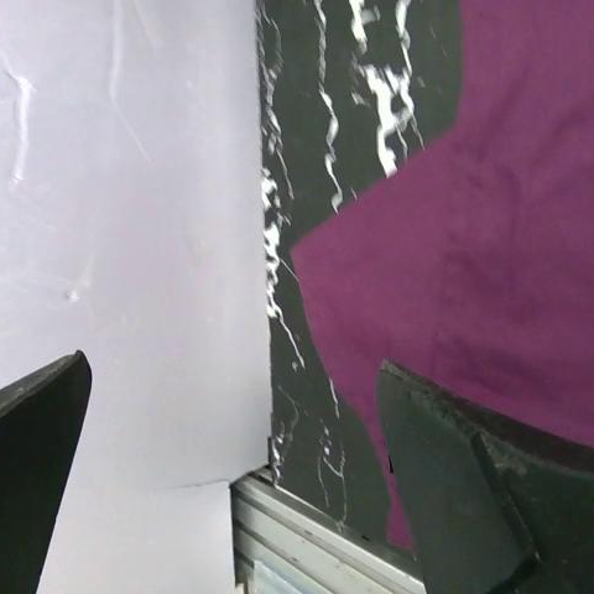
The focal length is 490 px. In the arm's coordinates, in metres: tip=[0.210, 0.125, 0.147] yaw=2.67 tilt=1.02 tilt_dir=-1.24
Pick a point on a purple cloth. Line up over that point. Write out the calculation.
Purple cloth: pixel (483, 269)
Going straight down, the gripper lands at: (445, 298)
Error right in the image ≈ 0.016 m
Error up in the image ≈ 0.017 m
Image right, in the arm's axes = (cos(yaw), sin(yaw)) = (cos(2.67), sin(2.67)) = (-0.891, 0.454)
Image up, in the arm's axes = (-sin(yaw), cos(yaw)) = (-0.454, -0.891)
Move = error right × image right + error up × image up = 0.016 × (-0.891, 0.454) + 0.017 × (-0.454, -0.891) = (-0.022, -0.008) m
New position = tip + move = (0.210, 0.125) + (-0.022, -0.008) = (0.188, 0.117) m
Length of the move = √((-0.022)² + (-0.008)²) = 0.023 m
Lined up to begin with (within 0.02 m)? 0.023 ≥ 0.02, so no
